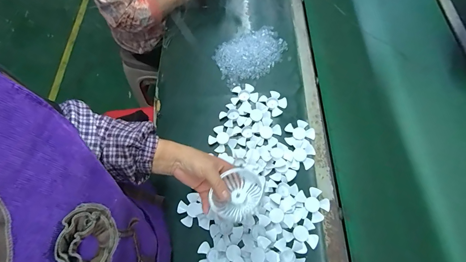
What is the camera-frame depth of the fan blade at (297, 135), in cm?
65.9
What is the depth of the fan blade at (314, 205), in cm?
58.3
